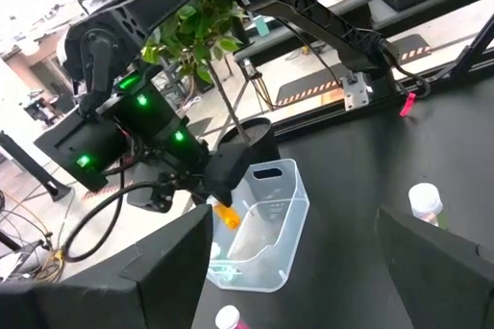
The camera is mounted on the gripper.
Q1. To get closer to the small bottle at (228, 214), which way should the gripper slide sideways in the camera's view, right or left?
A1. Left.

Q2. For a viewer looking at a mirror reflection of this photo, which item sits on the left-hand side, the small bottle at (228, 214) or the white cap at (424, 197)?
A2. The white cap.

